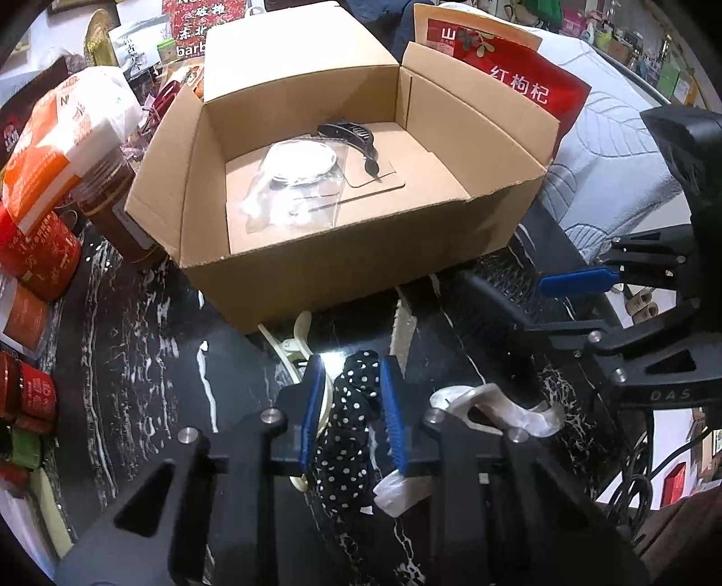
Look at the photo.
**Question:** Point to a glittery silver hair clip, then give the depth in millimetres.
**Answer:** I don't see any glittery silver hair clip in this image.

**Question:** At which pixel can you see an open cardboard box, and how far away, in millimetres?
**Answer:** 280,266, 135 millimeters

**Question:** What's the distance from my viewpoint to the red goji bag? Roughly is fine. Reply in plain English.
**Answer:** Its depth is about 180 millimeters.

**Question:** Locate a cream clip with one point.
**Answer:** 293,347

